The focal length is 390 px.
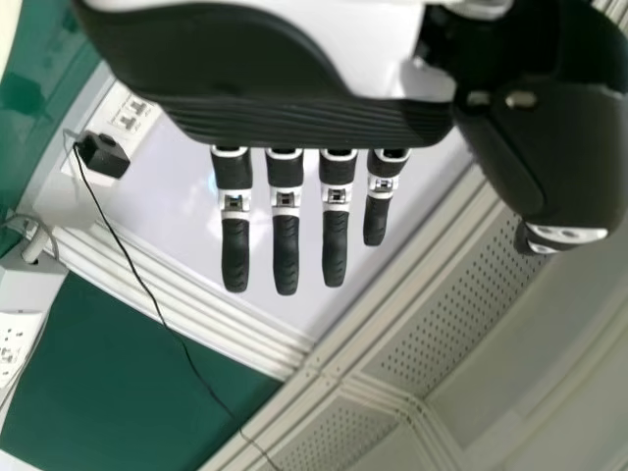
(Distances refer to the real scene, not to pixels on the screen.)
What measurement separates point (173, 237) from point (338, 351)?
37.1 cm

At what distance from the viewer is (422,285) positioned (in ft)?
2.290

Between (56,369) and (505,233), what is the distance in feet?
3.016

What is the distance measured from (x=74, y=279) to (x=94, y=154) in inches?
10.93

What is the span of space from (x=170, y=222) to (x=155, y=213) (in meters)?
0.026

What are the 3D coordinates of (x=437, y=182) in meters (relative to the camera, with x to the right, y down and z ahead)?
(0.209, -0.079, 0.680)

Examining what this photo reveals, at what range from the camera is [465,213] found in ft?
2.229

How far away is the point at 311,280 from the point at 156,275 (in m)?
0.264

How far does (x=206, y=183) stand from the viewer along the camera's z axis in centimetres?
55.4

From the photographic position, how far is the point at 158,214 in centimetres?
54.7

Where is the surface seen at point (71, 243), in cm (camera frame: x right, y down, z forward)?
(-39.2, 2.9, 52.4)

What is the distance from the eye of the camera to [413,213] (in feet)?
2.255

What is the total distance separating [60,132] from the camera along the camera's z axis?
40.3 cm

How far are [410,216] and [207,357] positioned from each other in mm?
454

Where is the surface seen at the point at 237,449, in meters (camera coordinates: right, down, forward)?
(-0.186, 0.497, 0.750)

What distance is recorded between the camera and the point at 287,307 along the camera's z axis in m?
0.677

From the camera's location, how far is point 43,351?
1.878ft

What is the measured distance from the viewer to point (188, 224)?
0.570 meters
